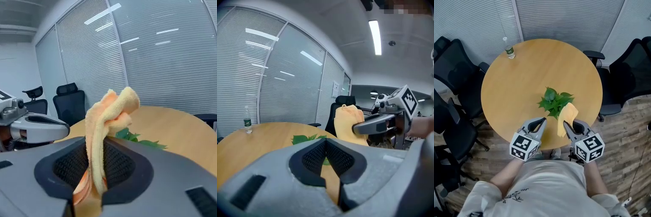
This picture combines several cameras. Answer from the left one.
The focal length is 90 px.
Tell me which of the spot at pixel (41, 54) and the spot at pixel (137, 121) sits nearer to the lens.
The spot at pixel (137, 121)
Tell me which of the spot at pixel (48, 100) and the spot at pixel (35, 94) sits nearer to the lens.
The spot at pixel (35, 94)
Tell me which of the spot at pixel (78, 26) and the spot at pixel (135, 26) sits nearer to the lens.
The spot at pixel (135, 26)
Given 67 cm, is the spot at pixel (15, 44) nearer the camera than that? True or false?
False
how far between the spot at pixel (35, 94) and the spot at pixel (137, 121)
143.3 cm
